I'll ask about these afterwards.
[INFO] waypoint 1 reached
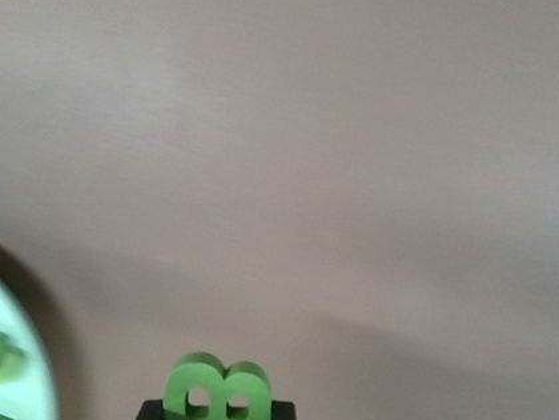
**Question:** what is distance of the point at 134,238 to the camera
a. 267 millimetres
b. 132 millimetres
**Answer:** a

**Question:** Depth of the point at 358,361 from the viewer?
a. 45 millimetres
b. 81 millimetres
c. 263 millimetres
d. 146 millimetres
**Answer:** c

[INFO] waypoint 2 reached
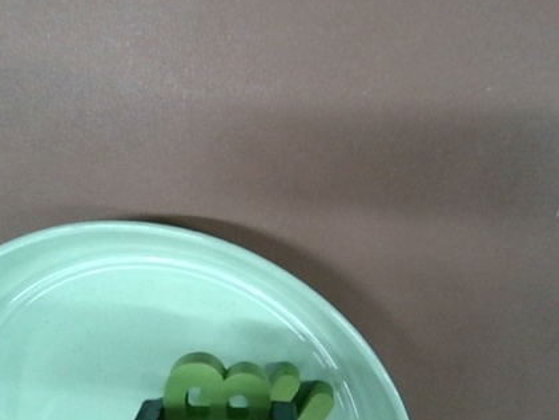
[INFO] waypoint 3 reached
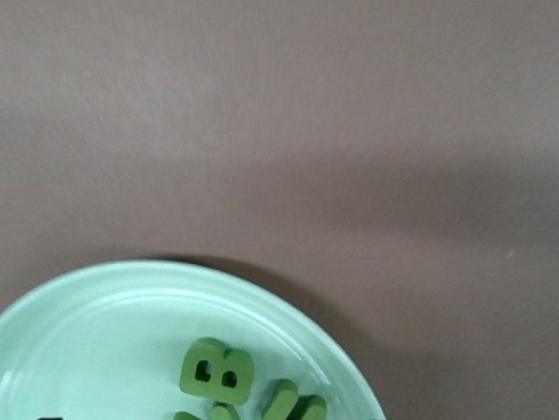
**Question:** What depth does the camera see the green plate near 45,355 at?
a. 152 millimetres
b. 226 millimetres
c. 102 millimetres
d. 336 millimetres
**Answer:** b

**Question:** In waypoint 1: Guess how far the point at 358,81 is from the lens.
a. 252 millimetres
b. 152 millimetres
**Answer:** a

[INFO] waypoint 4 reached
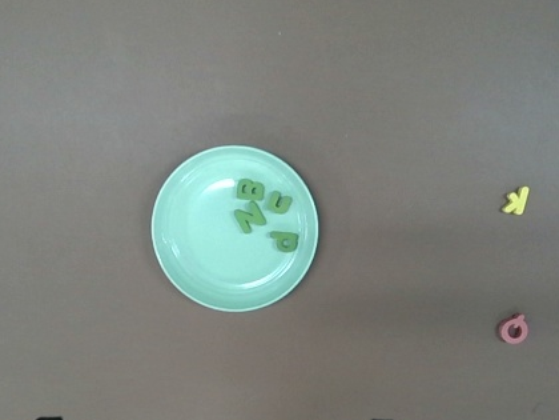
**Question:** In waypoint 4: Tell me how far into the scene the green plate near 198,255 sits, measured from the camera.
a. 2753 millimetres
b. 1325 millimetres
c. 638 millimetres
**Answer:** c

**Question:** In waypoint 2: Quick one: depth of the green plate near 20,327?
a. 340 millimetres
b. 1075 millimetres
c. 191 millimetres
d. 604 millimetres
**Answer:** c

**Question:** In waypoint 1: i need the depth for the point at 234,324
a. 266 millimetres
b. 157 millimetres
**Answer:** a

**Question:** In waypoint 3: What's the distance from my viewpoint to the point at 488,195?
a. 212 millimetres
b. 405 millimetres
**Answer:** a

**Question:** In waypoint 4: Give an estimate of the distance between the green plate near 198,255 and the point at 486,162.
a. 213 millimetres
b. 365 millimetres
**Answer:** b

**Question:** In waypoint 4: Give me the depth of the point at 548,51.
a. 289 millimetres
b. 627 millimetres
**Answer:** b

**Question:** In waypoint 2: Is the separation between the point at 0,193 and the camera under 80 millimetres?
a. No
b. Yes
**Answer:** a

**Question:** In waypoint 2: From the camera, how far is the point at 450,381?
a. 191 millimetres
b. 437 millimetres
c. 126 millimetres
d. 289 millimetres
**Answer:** a

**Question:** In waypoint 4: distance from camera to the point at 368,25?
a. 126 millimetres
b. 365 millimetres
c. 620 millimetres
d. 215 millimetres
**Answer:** c

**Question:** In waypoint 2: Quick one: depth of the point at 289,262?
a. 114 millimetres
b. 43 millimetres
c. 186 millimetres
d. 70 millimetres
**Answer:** c

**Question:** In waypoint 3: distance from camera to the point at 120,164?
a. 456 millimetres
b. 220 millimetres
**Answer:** b

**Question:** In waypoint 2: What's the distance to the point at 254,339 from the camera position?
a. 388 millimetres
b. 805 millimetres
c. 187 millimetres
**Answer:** c

